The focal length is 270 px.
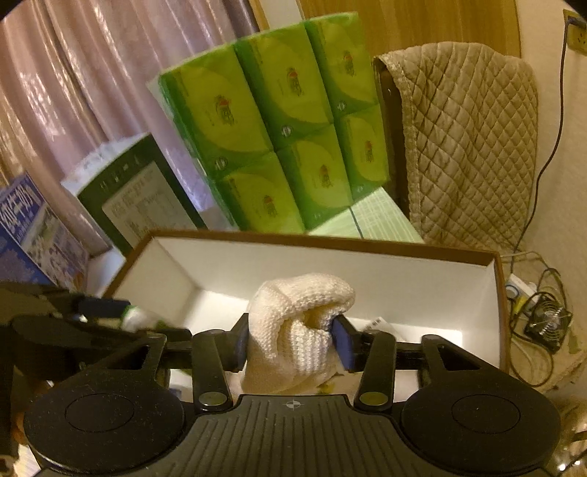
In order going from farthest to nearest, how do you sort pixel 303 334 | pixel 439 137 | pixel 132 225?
pixel 439 137 → pixel 132 225 → pixel 303 334

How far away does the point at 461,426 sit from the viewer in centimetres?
4.2

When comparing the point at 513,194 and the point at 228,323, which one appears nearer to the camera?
the point at 228,323

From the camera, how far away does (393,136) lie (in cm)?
39.9

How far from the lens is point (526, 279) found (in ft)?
1.683

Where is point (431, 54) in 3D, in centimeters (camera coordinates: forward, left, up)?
(31.4, -22.4, 32.4)

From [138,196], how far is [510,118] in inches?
26.77

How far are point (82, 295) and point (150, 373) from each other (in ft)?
0.591

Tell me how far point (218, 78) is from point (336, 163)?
184 mm

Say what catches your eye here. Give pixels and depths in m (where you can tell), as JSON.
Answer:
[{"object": "quilted beige cover", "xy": [466, 139], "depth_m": 0.394}, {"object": "white knitted cloth", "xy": [301, 319], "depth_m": 0.119}, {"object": "blue milk carton", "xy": [33, 235]}, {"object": "small fan", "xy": [547, 327]}]

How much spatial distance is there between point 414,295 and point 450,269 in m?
0.046

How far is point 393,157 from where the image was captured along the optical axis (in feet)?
1.389

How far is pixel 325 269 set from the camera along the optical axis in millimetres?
224

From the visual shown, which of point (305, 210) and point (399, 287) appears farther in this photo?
point (305, 210)

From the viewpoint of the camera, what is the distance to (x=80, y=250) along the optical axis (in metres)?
0.524

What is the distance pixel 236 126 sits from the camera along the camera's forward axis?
0.257 meters

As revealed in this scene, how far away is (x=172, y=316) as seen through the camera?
0.327 meters

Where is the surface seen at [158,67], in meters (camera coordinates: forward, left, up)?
(0.912, 0.605, 0.839)
